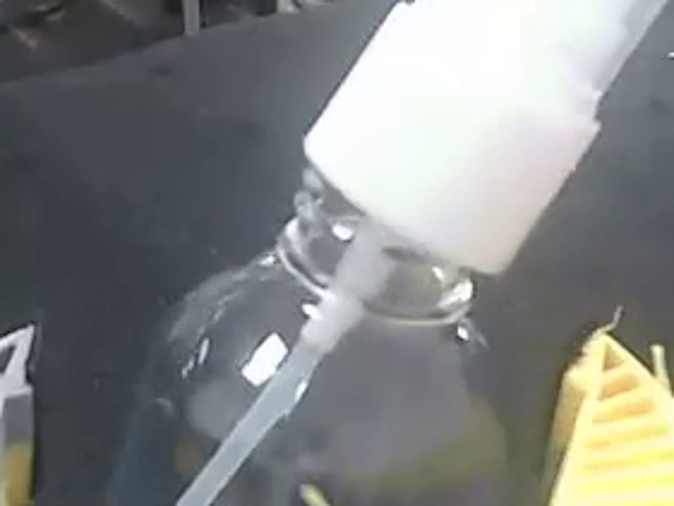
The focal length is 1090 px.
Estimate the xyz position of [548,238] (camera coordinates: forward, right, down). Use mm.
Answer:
(306, 56, -4)

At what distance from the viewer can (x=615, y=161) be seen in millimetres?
342

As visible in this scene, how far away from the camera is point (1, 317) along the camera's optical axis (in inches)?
10.07

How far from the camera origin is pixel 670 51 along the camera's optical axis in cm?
41.1

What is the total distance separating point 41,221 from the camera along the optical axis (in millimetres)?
289

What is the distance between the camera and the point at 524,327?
10.79 inches

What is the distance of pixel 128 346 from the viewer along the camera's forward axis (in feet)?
0.829

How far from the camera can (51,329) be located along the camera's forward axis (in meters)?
0.254

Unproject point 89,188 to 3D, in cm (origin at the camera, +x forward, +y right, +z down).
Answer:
(30.3, -6.9, -1.8)

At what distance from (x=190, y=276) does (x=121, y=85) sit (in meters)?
0.105

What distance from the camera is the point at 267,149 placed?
330 millimetres

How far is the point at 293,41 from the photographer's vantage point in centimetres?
39.2

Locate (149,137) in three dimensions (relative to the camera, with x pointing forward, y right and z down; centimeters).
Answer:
(32.8, -5.7, -3.5)
